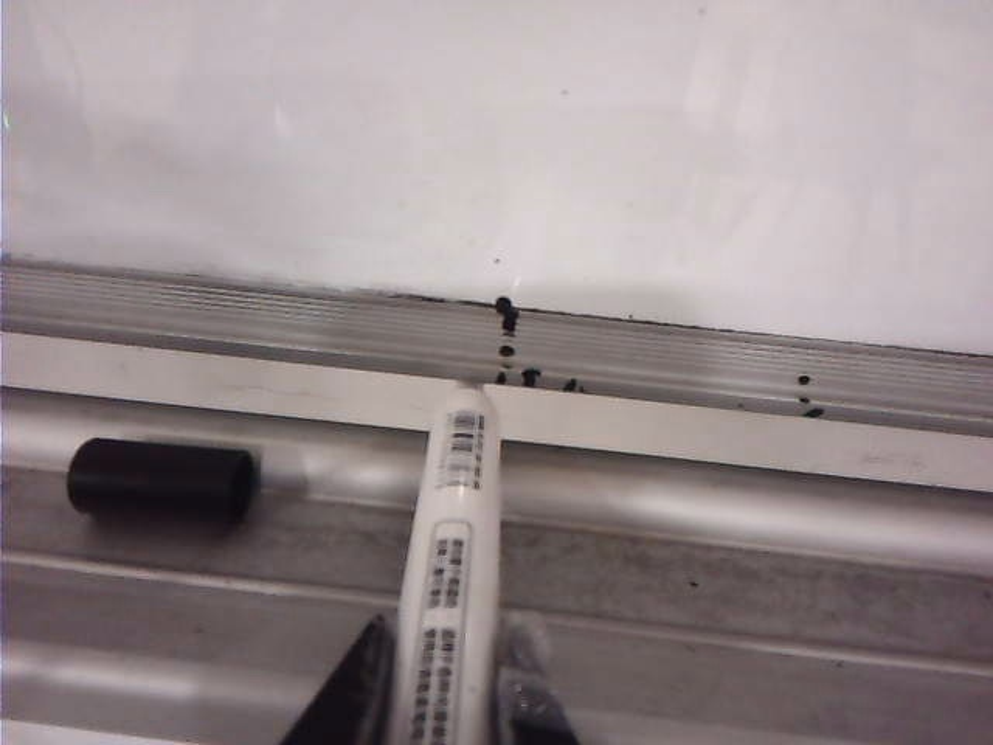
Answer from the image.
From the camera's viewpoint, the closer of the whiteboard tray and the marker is the marker.
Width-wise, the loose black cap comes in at 1.4cm.
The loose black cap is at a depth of 14.0cm.
